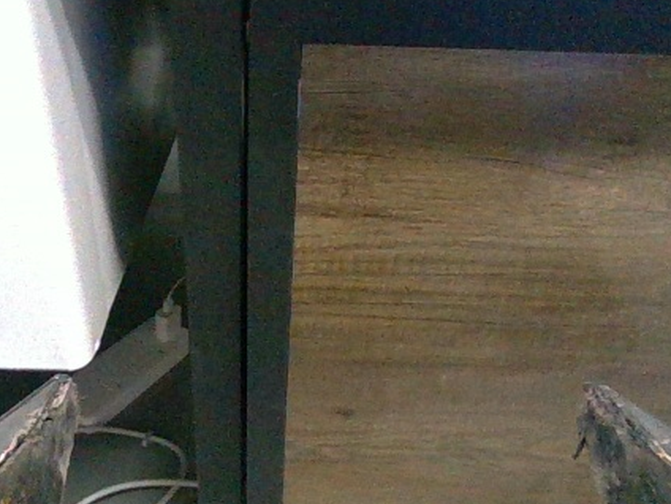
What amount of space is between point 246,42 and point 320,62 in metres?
0.041

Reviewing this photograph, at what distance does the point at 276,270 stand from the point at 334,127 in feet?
0.329

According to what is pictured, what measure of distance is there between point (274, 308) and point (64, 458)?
329mm

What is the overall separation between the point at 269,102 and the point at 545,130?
0.509ft

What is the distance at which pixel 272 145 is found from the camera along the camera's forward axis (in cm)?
35.7

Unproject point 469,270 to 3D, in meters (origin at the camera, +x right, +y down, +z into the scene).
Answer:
(0.085, 0.012, 0.416)

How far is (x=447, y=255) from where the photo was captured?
1.341 ft

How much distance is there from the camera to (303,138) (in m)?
0.358

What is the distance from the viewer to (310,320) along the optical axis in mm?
429

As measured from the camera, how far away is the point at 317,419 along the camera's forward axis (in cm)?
48.5

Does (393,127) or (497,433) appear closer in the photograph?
(393,127)

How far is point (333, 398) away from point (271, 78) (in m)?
0.246

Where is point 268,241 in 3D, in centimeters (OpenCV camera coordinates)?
(-4.2, -0.6, 39.0)

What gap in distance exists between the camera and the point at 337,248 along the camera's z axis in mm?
400

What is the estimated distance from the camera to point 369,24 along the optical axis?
0.329 metres

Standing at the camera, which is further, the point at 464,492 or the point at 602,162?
the point at 464,492

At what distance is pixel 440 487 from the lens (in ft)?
1.768

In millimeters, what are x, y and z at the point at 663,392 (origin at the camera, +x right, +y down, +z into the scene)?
(239, 103, 481)

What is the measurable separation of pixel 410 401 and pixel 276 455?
0.390 feet

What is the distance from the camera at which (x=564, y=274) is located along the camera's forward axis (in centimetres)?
42.1

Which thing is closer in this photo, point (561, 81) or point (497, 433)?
point (561, 81)
